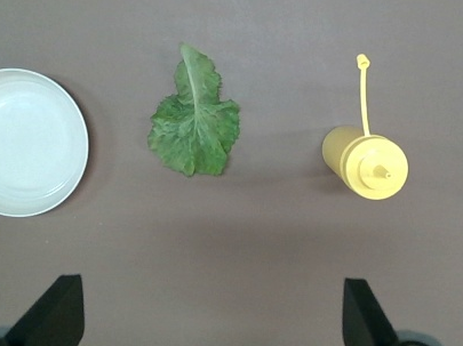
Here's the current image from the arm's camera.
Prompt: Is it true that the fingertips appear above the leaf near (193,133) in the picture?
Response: No

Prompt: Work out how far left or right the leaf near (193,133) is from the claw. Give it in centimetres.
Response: Left by 5.4 cm

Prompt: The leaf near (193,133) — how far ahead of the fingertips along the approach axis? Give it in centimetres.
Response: 42.5 cm

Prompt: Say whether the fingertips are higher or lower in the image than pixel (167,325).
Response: Higher

